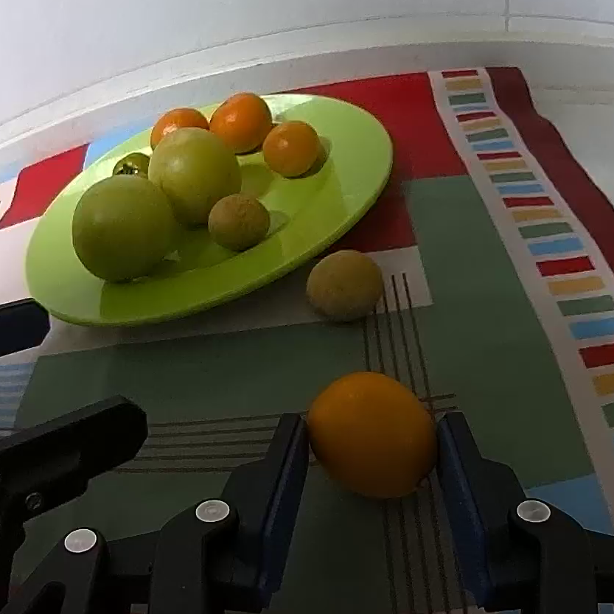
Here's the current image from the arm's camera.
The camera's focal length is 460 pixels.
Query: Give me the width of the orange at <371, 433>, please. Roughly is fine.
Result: 35 mm
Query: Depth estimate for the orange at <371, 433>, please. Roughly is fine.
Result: 109 mm
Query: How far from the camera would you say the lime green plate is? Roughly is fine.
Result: 206 mm
